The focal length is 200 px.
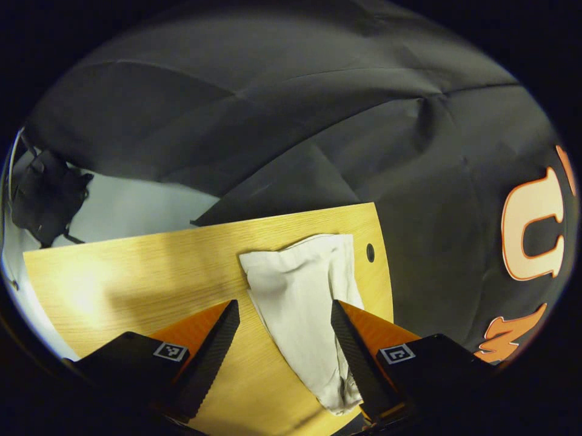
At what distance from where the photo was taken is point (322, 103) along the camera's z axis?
36.2cm

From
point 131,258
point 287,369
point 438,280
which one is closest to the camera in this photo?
point 131,258

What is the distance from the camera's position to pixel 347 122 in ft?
1.378

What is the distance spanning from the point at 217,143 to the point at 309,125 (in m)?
0.247

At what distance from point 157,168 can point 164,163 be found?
5.7cm

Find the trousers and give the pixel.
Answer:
(301, 303)

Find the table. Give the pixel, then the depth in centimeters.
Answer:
(141, 272), 17.0 centimeters

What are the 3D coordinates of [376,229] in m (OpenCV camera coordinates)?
(0.270, 0.041, 0.568)

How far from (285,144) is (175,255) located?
43.2 centimetres

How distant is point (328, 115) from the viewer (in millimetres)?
399

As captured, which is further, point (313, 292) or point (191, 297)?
point (313, 292)

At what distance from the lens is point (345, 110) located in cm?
38.1

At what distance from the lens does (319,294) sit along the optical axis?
344 mm

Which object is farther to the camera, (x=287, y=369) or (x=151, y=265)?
(x=287, y=369)

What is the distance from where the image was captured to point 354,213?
50.9 cm

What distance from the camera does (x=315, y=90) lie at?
12.66 inches

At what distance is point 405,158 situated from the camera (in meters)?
0.423

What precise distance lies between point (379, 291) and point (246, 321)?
0.442m

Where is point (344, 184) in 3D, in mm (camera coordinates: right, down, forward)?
(165, -117, 578)
